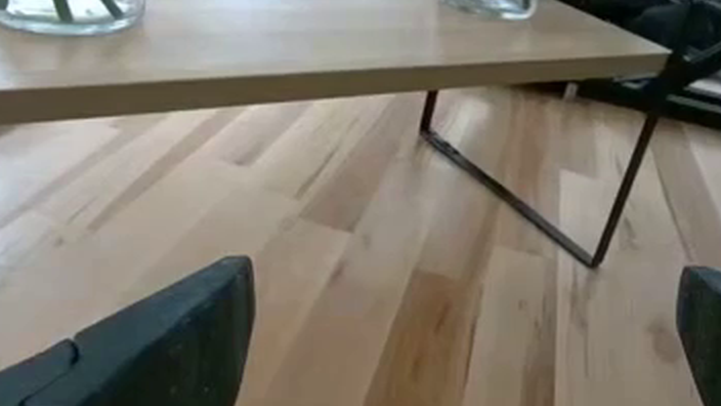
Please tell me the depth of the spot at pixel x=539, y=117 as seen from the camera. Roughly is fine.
64 cm
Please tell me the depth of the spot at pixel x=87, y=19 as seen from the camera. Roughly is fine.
25 cm
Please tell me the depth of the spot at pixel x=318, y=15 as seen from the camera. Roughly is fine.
31 cm
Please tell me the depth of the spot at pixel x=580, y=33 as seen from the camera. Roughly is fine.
36 cm
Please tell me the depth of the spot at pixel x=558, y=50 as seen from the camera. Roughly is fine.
32 cm
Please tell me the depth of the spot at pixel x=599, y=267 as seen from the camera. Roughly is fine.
43 cm
